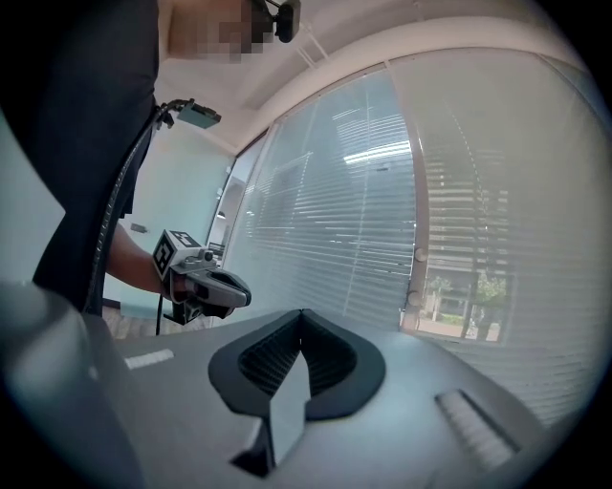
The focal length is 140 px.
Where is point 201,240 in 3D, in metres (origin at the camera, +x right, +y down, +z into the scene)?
(-1.160, -0.014, 1.423)

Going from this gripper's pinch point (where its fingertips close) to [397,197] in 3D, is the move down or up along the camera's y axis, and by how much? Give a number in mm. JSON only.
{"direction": "up", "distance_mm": 173}

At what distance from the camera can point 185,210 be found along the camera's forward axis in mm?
1296

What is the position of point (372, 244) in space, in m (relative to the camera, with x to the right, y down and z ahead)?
(0.183, 0.007, 0.370)

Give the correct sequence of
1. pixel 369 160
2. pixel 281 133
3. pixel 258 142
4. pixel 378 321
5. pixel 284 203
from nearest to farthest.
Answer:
pixel 378 321 → pixel 369 160 → pixel 284 203 → pixel 281 133 → pixel 258 142

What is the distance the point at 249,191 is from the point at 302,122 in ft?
1.91

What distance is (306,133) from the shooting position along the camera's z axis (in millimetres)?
710

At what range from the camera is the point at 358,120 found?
49.3 cm

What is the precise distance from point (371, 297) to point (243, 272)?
65.6cm

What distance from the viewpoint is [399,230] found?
0.33 metres

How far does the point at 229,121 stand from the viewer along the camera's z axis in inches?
61.10

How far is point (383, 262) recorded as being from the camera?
1.108 ft

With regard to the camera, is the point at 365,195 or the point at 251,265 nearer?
the point at 365,195

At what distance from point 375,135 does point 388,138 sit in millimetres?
62

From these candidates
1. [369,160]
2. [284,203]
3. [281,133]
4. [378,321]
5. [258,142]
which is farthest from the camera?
[258,142]

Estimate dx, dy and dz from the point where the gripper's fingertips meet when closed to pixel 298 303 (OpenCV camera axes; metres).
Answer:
(-0.014, 0.162, 0.373)

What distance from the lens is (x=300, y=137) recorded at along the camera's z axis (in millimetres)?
738

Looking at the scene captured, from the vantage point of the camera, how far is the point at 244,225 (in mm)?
875

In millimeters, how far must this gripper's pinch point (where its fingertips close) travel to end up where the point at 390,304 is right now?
302

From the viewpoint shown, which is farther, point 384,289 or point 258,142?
point 258,142

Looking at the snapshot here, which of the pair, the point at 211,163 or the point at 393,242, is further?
the point at 211,163

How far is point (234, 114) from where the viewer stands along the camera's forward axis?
1578mm

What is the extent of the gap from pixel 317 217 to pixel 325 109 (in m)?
0.69

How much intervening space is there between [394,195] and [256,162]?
1.01 m

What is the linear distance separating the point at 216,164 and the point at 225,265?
4.476ft

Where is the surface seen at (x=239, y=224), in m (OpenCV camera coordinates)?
(-0.433, -0.110, 0.910)

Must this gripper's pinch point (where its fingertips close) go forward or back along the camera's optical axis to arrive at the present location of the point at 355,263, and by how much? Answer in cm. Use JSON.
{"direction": "forward", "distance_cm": 28.5}
